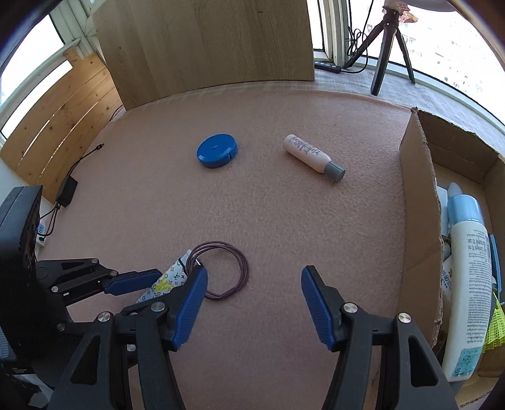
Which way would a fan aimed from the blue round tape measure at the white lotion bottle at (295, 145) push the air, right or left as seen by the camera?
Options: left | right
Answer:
right
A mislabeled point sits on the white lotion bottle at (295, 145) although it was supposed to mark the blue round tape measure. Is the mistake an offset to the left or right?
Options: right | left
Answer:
right
